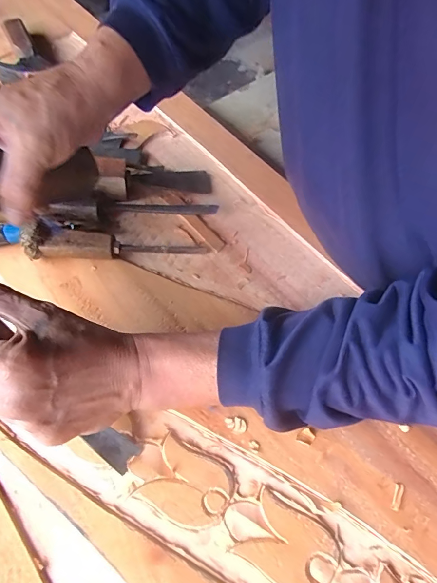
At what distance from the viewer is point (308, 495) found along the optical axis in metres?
0.290

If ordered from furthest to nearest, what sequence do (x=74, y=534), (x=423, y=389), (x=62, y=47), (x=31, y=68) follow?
(x=62, y=47) > (x=31, y=68) > (x=74, y=534) > (x=423, y=389)

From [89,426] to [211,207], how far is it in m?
0.256

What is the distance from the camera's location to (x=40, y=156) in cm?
31.0

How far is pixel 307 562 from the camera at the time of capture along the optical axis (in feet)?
0.868

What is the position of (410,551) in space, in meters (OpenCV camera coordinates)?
(0.145, 0.196, 0.267)

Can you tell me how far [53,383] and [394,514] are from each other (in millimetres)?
271

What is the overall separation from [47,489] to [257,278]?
0.269 metres

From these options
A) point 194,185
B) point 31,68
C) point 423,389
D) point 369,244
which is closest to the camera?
point 423,389

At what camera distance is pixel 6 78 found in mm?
544

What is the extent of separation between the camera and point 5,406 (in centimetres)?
23.7

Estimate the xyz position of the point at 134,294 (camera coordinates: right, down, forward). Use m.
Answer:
(-0.084, 0.005, 0.392)

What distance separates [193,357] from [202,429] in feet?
0.259

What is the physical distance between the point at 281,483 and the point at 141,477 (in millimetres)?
114

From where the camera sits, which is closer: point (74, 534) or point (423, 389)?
point (423, 389)

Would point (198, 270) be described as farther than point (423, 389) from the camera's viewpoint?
Yes

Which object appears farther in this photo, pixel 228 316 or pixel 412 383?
pixel 228 316

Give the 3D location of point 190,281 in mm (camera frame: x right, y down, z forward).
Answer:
(-29, -8, 404)

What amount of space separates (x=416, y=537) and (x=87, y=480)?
0.859 ft

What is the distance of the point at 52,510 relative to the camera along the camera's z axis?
0.952 ft

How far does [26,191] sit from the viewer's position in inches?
12.32

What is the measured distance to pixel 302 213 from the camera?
43.5 cm

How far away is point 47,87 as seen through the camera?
311 mm
